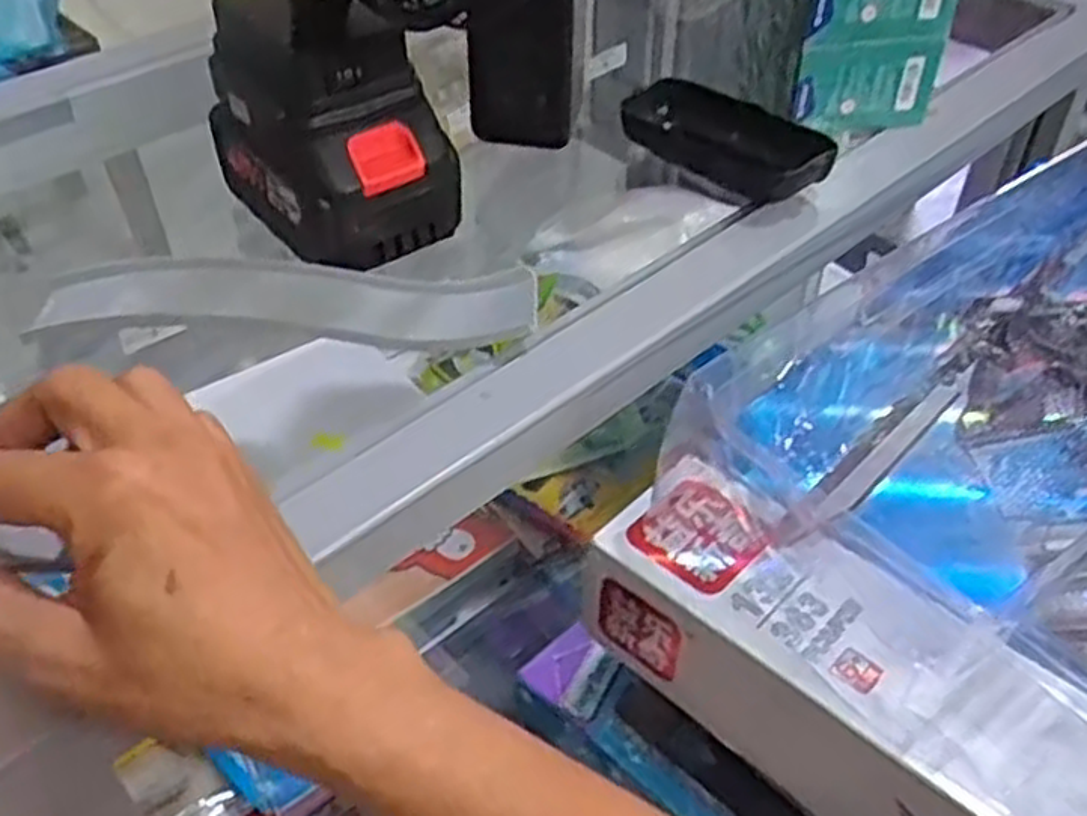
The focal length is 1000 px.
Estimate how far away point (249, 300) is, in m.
0.424
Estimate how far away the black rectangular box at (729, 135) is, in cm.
51.7
